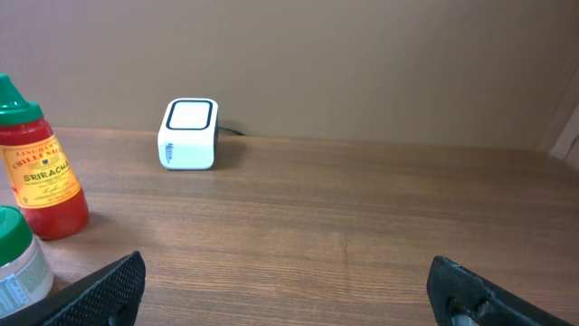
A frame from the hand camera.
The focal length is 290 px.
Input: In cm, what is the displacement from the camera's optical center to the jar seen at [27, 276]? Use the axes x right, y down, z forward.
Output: (-21.6, 9.5, 24.2)
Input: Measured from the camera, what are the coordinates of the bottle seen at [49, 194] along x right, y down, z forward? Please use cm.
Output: (-25.6, 3.5, 31.3)
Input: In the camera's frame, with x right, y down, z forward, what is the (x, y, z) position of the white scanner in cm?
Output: (-16.1, -4.8, 47.8)
